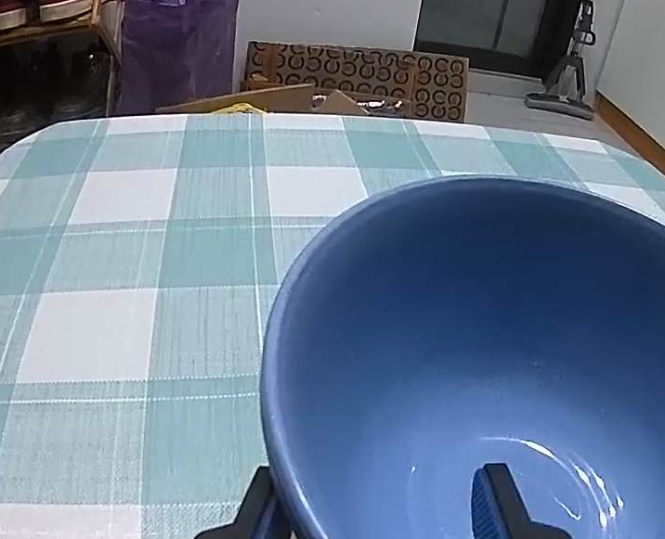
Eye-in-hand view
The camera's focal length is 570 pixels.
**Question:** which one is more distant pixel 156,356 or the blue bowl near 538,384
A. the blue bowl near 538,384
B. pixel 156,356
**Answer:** B

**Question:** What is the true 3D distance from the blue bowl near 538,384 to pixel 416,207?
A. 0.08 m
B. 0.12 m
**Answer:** A

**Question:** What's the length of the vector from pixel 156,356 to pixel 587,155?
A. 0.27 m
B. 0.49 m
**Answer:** B

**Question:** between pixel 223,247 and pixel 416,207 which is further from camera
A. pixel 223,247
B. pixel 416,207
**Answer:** A

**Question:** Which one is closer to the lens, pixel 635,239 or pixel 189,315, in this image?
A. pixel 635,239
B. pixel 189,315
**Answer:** A

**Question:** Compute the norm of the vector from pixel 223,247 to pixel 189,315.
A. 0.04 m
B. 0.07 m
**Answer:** B

